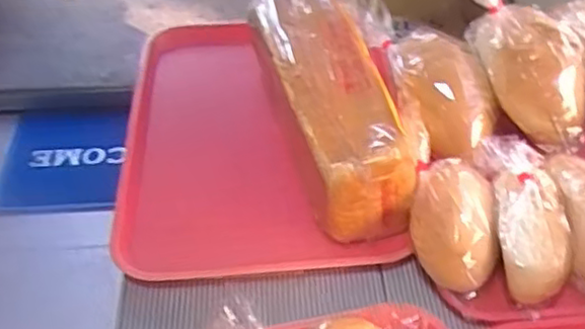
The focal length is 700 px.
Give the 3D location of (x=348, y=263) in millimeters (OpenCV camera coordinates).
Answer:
(54, 93, 647)

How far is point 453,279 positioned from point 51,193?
1.318 metres

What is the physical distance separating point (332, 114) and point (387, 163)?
0.078 metres

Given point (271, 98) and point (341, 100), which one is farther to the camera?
point (271, 98)

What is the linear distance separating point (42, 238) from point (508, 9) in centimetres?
124.1

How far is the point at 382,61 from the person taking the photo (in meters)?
0.828

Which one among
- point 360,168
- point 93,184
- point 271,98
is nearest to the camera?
point 360,168

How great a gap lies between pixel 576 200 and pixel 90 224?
125.5 centimetres

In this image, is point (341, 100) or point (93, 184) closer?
point (341, 100)

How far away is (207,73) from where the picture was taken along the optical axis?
0.879 metres

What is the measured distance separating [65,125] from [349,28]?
124.9cm

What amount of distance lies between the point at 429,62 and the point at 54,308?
1.092m

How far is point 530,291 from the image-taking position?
1.907ft

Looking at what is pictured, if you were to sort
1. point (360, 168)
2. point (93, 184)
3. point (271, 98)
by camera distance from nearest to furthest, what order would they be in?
1. point (360, 168)
2. point (271, 98)
3. point (93, 184)

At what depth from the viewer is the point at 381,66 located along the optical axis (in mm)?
830

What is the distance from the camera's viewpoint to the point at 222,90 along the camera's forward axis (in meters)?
0.869

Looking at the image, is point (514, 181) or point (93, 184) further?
point (93, 184)

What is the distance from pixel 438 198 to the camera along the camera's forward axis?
0.627 meters

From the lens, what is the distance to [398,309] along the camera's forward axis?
587mm

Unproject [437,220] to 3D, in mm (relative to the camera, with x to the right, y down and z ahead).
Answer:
(131, 50, 611)

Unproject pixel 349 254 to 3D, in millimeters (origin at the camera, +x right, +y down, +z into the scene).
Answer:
(56, 86, 656)

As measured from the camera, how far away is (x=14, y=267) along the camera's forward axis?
63.96 inches

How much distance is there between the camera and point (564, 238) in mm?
591
